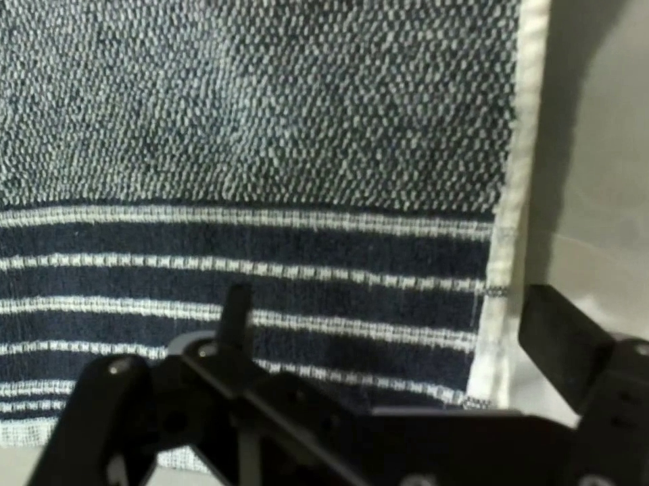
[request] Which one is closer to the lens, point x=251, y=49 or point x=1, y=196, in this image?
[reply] point x=251, y=49
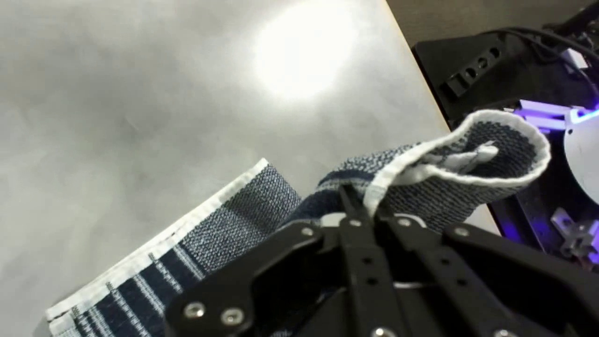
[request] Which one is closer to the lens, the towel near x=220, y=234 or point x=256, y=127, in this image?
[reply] the towel near x=220, y=234
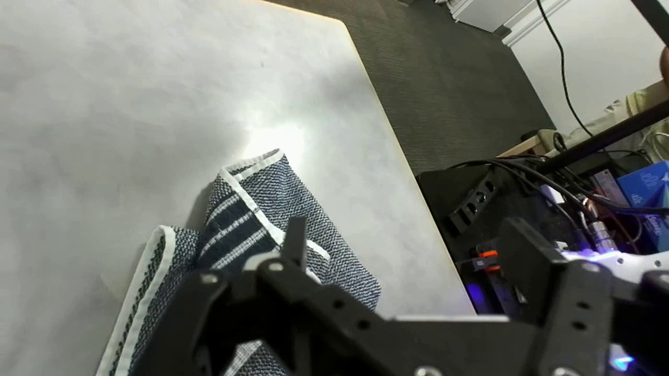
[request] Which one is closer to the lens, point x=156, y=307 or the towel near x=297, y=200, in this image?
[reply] point x=156, y=307
